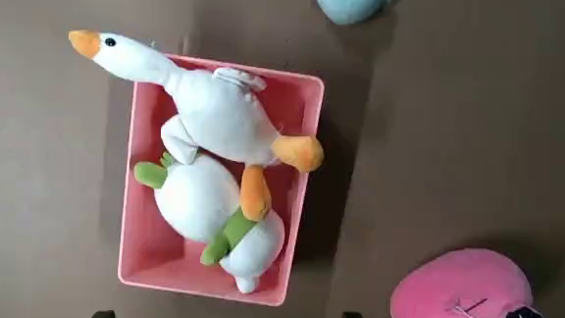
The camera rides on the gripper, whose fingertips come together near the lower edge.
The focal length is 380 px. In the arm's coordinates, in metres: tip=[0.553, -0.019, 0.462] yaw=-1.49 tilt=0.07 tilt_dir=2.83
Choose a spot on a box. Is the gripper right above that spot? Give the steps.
Box: pixel (133, 249)
Where the gripper would land: (254, 172)
Error right in the picture: about -0.179 m
Error up in the picture: about -0.115 m
Picture right, in the arm's axes = (cos(yaw), sin(yaw)) = (cos(-1.49), sin(-1.49)) = (0.081, -0.997)
Picture up, in the arm's axes = (-sin(yaw), cos(yaw)) = (0.997, 0.081)
Move = error right * picture right + error up * picture up = -0.179 * (0.081, -0.997) + (-0.115) * (0.997, 0.081) = (-0.129, 0.169) m
New position = tip + move = (0.553, -0.019) + (-0.129, 0.169) = (0.424, 0.150) m
Distance to move = sqrt((-0.129)^2 + 0.169^2) = 0.213 m
Lined up (within 0.02 m)? 0.213 >= 0.02, so no
